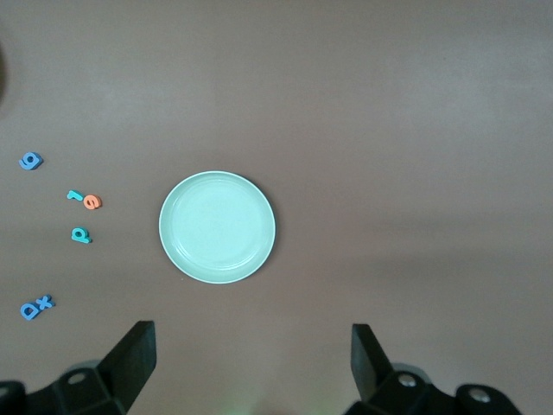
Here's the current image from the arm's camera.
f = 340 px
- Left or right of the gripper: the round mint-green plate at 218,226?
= left
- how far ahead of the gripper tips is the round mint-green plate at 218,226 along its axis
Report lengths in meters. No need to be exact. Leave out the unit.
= 0.43
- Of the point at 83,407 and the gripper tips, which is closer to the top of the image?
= the gripper tips
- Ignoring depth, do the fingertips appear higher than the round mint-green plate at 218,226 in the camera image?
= no
